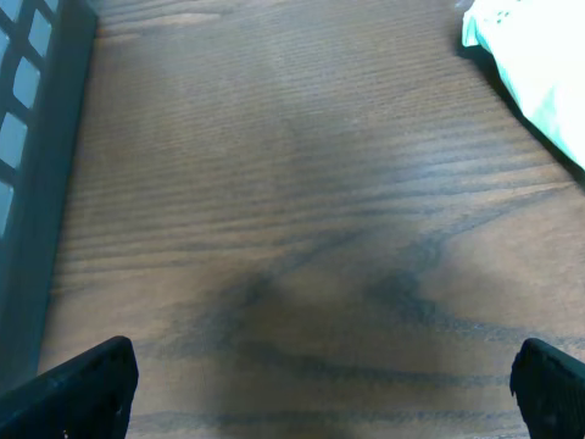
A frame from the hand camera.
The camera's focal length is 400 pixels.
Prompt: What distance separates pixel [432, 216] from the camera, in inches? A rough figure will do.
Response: 8in

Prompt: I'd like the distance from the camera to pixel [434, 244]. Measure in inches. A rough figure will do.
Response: 7in

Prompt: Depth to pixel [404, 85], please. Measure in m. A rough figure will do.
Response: 0.23m

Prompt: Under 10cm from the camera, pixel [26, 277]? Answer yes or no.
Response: no

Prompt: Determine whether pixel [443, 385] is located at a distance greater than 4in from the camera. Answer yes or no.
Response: yes

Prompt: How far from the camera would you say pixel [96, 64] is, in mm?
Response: 287mm

